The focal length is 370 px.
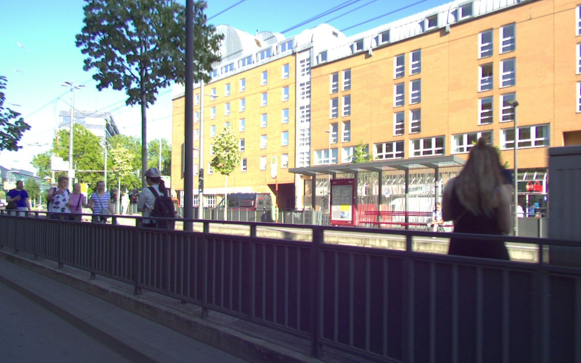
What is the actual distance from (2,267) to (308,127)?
38725 mm

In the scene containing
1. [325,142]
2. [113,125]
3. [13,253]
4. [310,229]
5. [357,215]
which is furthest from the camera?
[325,142]

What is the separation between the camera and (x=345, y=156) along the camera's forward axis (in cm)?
4103

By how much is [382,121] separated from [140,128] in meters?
34.2

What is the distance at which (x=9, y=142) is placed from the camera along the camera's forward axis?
14.5 m

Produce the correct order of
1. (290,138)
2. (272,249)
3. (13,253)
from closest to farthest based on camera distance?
1. (13,253)
2. (272,249)
3. (290,138)

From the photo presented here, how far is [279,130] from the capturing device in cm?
4759

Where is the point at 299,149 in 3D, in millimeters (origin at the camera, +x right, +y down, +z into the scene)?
(1085, -3766, 45250)

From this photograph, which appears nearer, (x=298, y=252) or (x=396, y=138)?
(x=298, y=252)

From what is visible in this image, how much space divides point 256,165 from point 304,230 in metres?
34.6

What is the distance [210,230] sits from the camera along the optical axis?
1832 centimetres

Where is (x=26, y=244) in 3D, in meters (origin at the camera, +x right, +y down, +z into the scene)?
(-5.52, 1.28, 7.75)

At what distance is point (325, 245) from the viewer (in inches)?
525

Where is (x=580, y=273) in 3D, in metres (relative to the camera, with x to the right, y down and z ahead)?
(6.39, 1.96, 8.15)

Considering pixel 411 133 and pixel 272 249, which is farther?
pixel 411 133

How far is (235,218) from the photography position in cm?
331

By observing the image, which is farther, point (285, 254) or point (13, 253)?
point (285, 254)

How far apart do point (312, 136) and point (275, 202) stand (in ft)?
83.7

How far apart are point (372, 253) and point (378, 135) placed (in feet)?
92.9

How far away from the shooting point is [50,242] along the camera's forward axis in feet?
22.3

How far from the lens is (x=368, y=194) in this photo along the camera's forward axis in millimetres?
16346

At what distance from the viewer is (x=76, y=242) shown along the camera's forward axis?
599cm

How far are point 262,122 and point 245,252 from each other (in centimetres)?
4012
